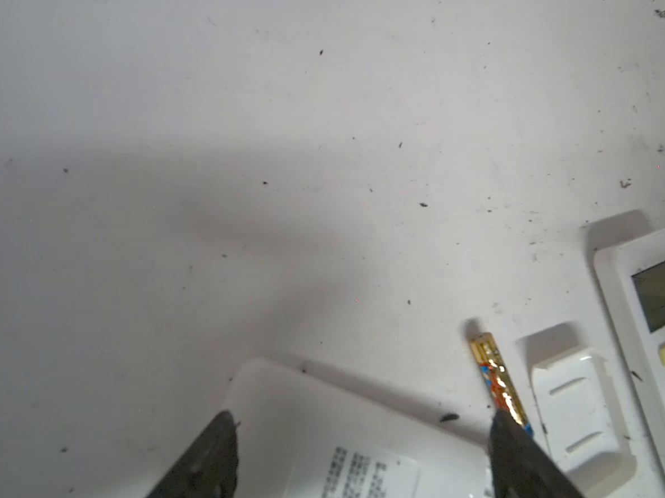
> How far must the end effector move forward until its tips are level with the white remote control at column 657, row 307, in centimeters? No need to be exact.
8 cm
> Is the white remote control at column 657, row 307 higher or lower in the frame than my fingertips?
Higher
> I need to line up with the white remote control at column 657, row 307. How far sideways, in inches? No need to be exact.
Right: 6 in
